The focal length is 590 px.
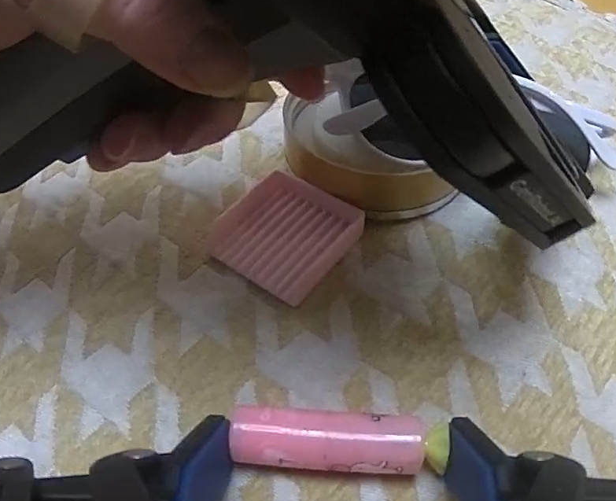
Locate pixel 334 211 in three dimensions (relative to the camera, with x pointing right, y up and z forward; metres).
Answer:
(0.010, 0.014, 0.212)

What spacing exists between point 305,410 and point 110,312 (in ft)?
0.27

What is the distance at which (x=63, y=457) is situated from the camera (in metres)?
0.16

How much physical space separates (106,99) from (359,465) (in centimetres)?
11.9

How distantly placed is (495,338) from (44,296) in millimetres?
161

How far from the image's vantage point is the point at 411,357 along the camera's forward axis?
18.3cm

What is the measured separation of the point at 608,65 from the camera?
296 mm

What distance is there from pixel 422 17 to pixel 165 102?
0.08m

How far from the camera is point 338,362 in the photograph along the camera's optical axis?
0.598 ft

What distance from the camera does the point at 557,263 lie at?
20.5 centimetres

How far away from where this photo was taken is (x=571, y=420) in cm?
16.5

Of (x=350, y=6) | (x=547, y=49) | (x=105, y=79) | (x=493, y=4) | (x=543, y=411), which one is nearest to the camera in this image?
(x=350, y=6)

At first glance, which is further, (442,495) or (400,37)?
(442,495)

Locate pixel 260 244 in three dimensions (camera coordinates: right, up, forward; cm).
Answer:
(-1.7, 0.2, 20.7)

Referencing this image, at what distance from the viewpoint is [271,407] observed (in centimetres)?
16.0

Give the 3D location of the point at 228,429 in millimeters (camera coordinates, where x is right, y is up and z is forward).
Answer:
(-22, -48, 151)

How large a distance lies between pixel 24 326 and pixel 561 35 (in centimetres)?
32.5

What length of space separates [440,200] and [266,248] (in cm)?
6.8

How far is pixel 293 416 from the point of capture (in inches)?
6.11

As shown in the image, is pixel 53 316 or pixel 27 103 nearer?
pixel 27 103

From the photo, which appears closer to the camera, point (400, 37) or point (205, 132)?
point (400, 37)

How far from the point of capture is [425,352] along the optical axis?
18.4cm

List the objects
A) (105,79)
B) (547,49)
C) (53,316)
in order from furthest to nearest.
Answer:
(547,49)
(53,316)
(105,79)
